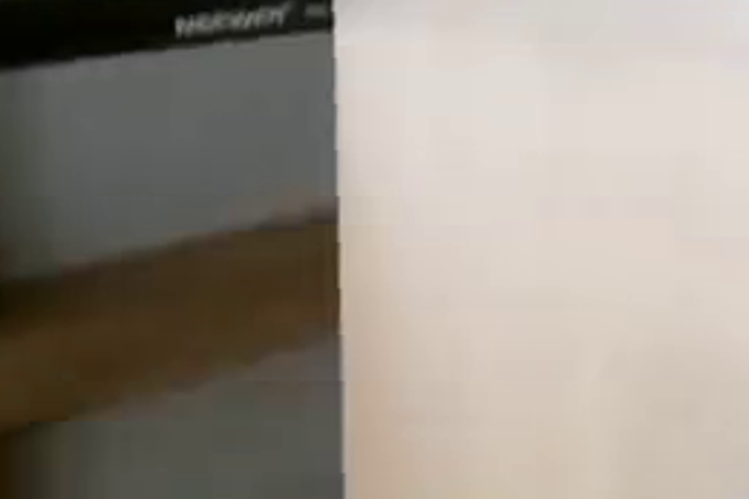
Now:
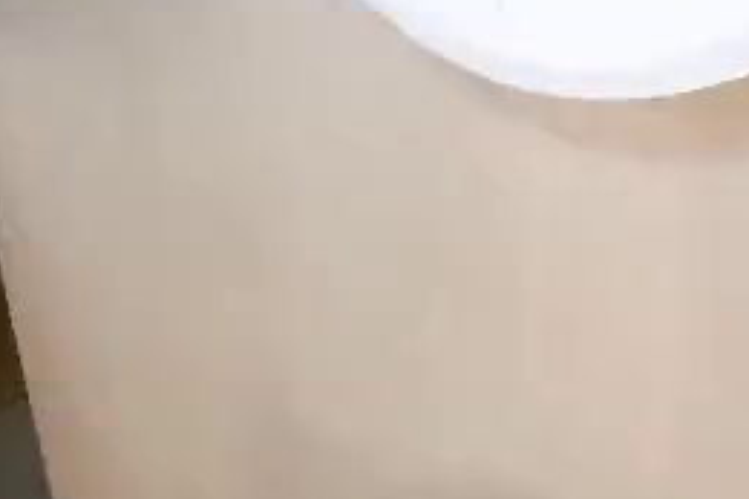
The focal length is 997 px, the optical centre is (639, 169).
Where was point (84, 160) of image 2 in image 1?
[487, 131]
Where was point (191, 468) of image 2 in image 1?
[553, 399]
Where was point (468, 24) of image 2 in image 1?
out of view
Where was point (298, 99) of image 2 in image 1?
out of view
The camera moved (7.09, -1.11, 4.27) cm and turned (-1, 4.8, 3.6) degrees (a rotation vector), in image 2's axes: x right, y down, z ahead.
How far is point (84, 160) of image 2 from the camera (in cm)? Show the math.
Match in image 1: (487, 131)
Lens distortion: small
With the camera's turn undone = (487, 131) rotated by (1, -4.8, -3.6) degrees = (397, 125)
Shift in x = 397 − 84 = 313 px
Pixels from centre = 397 − 639 = -242 px
Depth = (focal length × move right − pixels from centre × move ahead) / shift = (997 × 7.09 − (-242) × 4.27) / 313 = (7068.73 − (-1033.34)) / 313 = 8102.07 / 313 = 25.9 cm
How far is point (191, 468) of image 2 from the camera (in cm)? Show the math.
Match in image 1: (553, 399)
Lens distortion: small
With the camera's turn undone = (553, 399) rotated by (1, -4.8, -3.6) degrees = (483, 391)
Shift in x = 483 − 191 = 292 px
Pixels from centre = 483 − 639 = -156 px
Depth = (focal length × move right − pixels from centre × move ahead) / shift = (997 × 7.09 − (-156) × 4.27) / 292 = (7068.73 − (-666.12)) / 292 = 7734.85 / 292 = 26.5 cm
